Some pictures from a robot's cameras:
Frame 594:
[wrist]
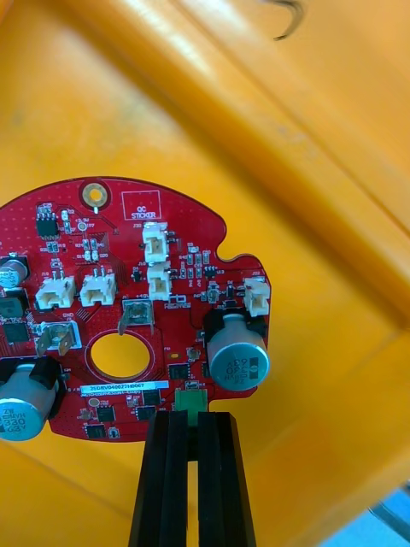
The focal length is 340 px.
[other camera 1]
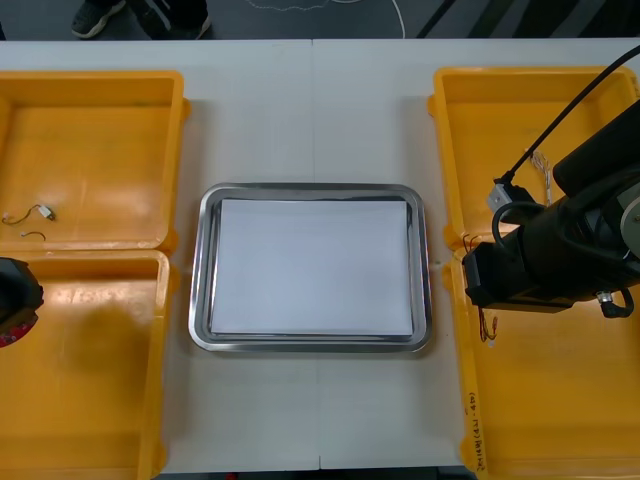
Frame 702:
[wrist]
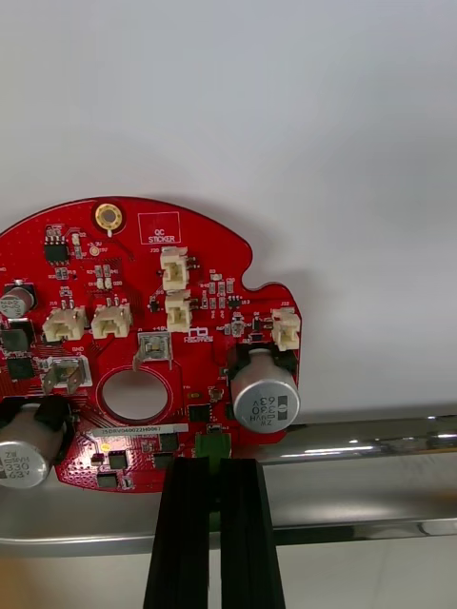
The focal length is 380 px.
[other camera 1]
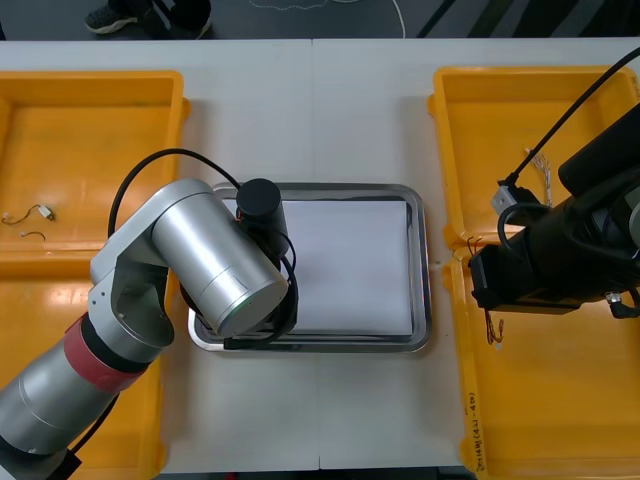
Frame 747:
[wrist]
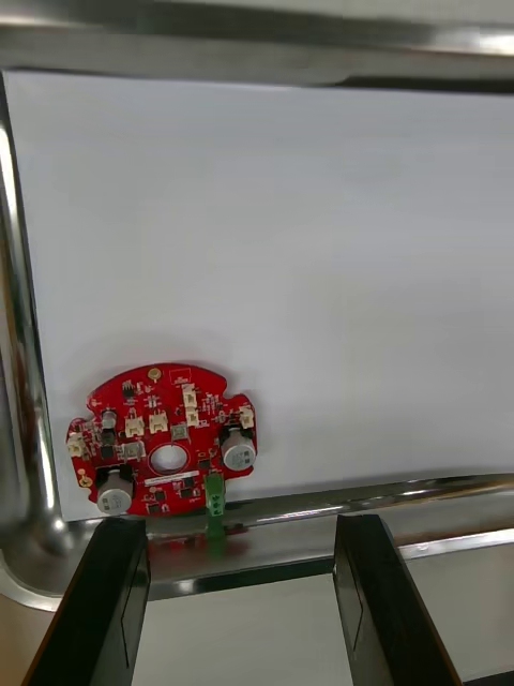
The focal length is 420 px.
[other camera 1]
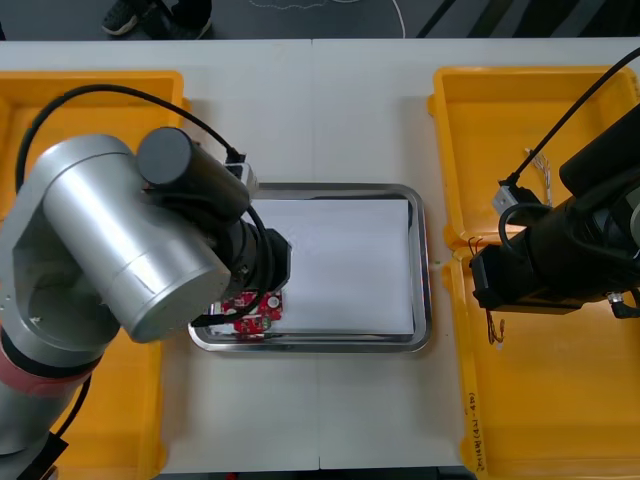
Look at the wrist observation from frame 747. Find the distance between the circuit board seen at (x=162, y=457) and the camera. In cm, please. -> 21.2
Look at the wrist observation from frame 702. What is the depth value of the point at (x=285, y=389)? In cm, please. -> 10.2
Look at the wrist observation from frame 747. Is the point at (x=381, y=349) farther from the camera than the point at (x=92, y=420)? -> yes
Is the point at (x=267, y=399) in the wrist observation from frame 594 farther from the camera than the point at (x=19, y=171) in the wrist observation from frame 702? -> yes
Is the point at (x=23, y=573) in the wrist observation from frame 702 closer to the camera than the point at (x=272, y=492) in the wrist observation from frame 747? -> yes
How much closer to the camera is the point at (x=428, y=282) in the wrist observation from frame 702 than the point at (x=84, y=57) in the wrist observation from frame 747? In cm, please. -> 4.9
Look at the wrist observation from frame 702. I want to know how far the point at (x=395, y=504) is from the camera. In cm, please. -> 12.9
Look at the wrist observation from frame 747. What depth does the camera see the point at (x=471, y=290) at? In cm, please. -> 22.9
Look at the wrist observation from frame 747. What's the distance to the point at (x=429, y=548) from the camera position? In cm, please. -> 22.7
